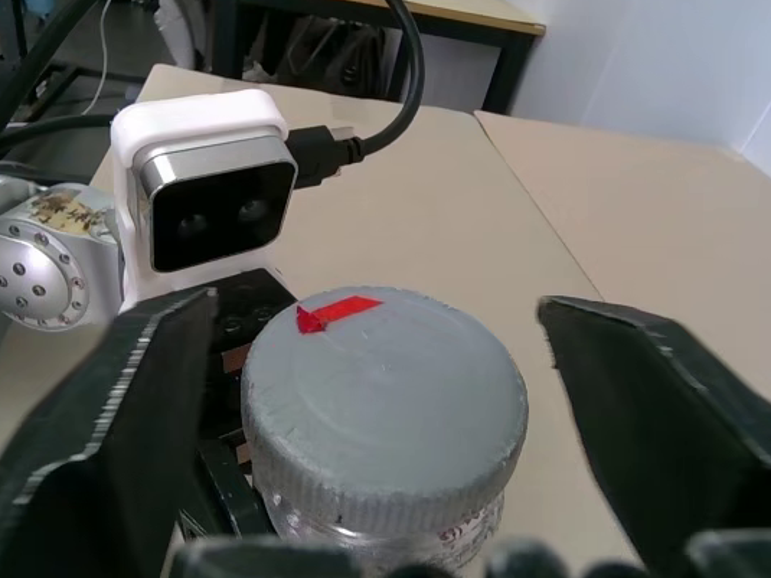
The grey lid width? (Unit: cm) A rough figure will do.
5 centimeters

